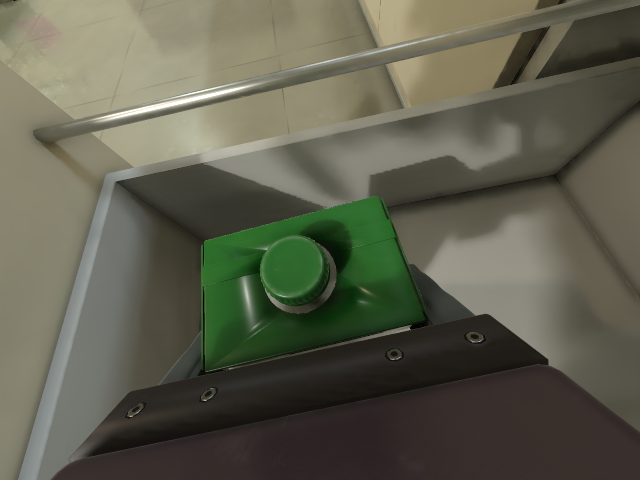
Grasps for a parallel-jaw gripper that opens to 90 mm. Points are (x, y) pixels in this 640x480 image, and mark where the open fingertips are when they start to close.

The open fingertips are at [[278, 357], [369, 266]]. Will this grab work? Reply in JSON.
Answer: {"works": false, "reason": "slips"}

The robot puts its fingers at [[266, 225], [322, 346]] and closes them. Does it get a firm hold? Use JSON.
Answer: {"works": true}

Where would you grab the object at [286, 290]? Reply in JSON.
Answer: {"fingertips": [[250, 313], [343, 238]]}

